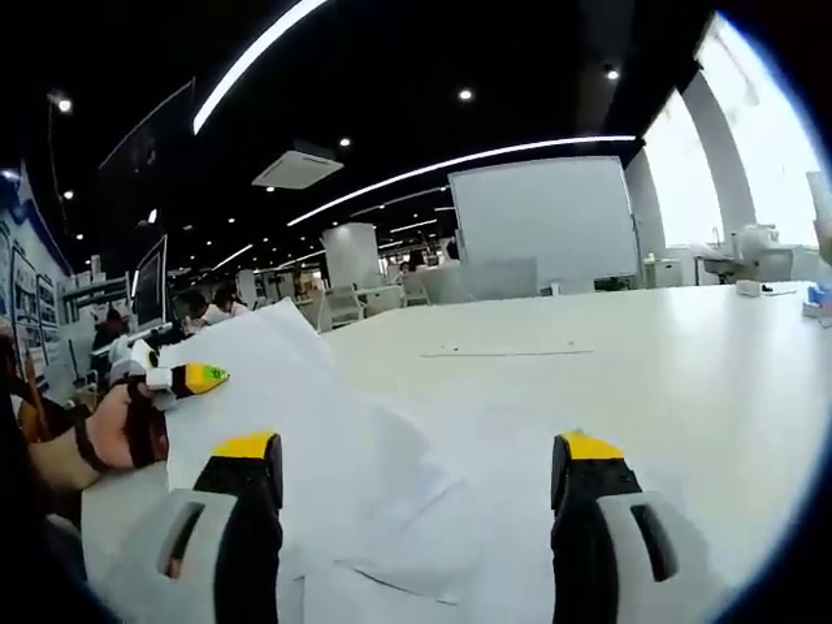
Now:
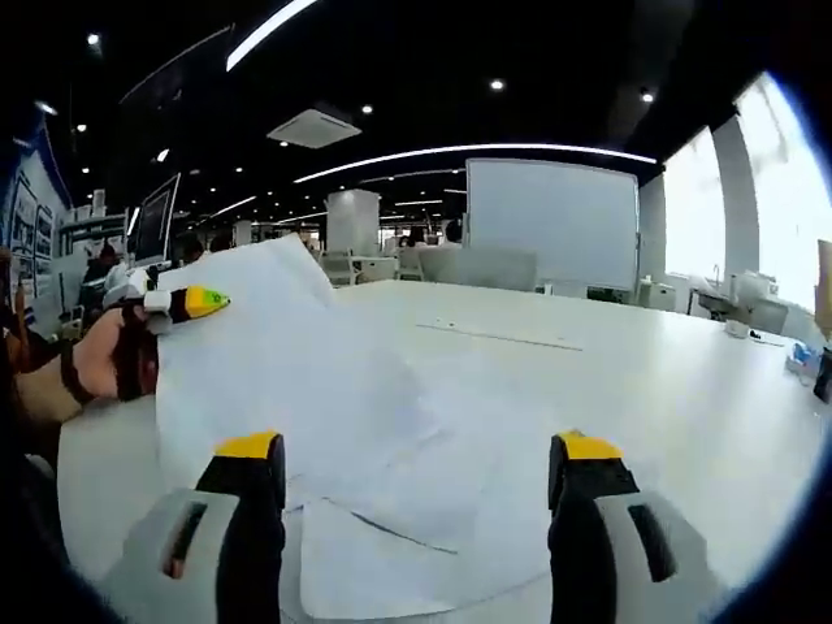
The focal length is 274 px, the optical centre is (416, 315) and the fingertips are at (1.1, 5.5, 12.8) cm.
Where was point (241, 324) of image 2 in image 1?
[241, 395]
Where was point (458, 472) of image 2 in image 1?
[464, 516]
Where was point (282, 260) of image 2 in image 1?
[275, 326]
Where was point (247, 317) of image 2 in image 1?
[246, 388]
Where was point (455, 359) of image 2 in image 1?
[459, 388]
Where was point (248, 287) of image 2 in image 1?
[245, 359]
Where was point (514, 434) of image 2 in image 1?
[523, 463]
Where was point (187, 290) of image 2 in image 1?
[187, 367]
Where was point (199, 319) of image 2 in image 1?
[201, 394]
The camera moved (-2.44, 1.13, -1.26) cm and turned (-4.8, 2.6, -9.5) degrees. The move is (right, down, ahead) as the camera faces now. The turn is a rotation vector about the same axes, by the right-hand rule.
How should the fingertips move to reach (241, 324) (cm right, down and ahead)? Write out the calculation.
Same point in image 1: (241, 395)
Lens distortion: too large to triangulate
Depth: about 21.8 cm
Right of the camera: about -16.4 cm
Down from the camera: about 0.8 cm
From the fingertips = (right, down, depth) - fingertips = (-16.4, 0.8, 21.8) - (1.1, 5.5, 12.8) = (-17.5, -4.7, 9.0) cm
Between the fingers? no
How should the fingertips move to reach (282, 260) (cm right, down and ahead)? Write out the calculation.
Same point in image 1: (275, 326)
Lens distortion: too large to triangulate
Depth: about 27.5 cm
Right of the camera: about -14.9 cm
Down from the camera: about -6.1 cm
From the fingertips = (right, down, depth) - fingertips = (-14.9, -6.1, 27.5) - (1.1, 5.5, 12.8) = (-16.0, -11.6, 14.7) cm
Between the fingers? no
